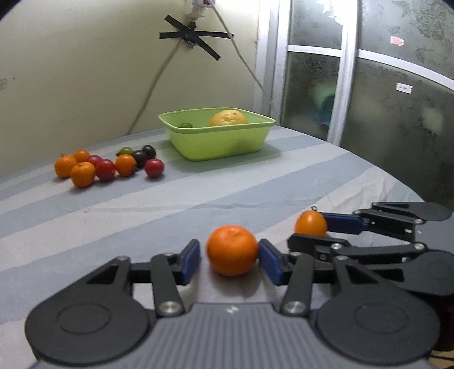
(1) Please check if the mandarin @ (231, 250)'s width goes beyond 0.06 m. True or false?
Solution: False.
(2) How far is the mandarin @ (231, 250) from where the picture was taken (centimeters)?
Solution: I'd say 13.3 cm.
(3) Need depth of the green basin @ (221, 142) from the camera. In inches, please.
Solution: Its depth is about 11.5 in.
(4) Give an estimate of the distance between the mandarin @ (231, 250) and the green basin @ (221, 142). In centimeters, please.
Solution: It's about 19.3 cm.
